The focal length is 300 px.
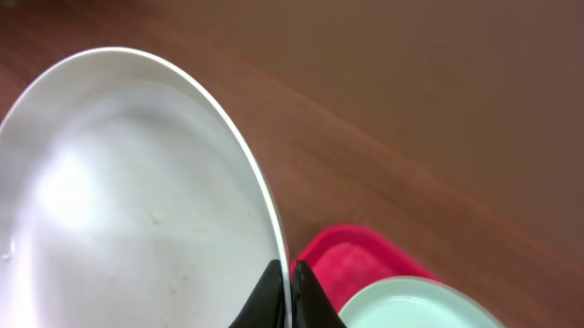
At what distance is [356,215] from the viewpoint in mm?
335

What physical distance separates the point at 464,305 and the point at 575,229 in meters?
0.198

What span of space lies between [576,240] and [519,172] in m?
0.103

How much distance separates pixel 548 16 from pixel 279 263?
13.55 inches

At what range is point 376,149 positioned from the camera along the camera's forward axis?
0.420 meters

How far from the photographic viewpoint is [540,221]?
14.47 inches

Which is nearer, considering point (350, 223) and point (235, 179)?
point (235, 179)

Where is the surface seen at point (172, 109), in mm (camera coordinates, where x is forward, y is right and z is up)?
(118, -47, 21)

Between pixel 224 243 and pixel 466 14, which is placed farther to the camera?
pixel 466 14

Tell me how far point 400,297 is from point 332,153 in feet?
0.612

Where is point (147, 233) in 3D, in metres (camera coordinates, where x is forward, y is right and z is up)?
(0.126, -0.060, -0.029)

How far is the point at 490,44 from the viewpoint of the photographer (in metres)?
0.311

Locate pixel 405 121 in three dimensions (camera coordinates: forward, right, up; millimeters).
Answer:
(404, 151, 57)

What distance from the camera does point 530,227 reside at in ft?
1.239

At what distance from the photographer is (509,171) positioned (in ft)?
1.183

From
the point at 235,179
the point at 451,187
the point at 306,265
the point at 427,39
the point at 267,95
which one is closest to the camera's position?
the point at 306,265

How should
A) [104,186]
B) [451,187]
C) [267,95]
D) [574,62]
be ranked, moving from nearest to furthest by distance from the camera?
[104,186]
[574,62]
[451,187]
[267,95]

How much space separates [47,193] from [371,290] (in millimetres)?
233

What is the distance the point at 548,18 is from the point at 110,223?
14.99 inches

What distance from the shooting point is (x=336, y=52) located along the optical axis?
41.2 cm

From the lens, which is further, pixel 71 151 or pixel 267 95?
pixel 267 95

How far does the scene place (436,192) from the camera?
0.389 metres

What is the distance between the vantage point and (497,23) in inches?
11.78
